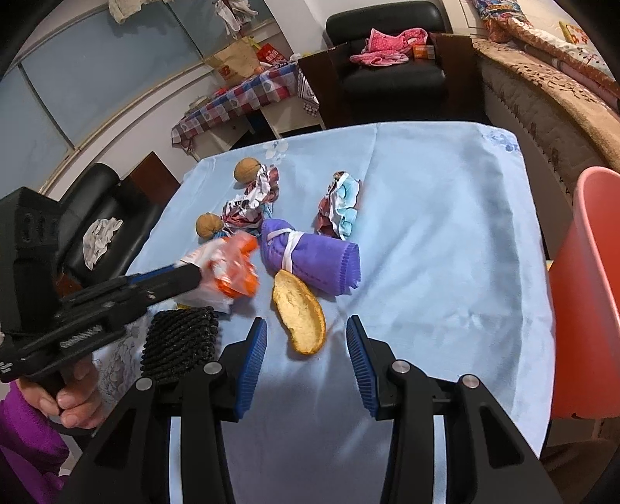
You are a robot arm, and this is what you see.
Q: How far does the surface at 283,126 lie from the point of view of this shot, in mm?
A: 1417 millimetres
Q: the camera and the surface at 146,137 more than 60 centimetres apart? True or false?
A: true
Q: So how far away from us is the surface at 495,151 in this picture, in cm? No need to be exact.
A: 16 centimetres
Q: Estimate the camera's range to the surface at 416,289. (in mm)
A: 141 millimetres
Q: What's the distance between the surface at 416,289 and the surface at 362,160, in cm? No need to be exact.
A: 16 centimetres
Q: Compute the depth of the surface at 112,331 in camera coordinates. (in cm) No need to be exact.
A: 8 centimetres
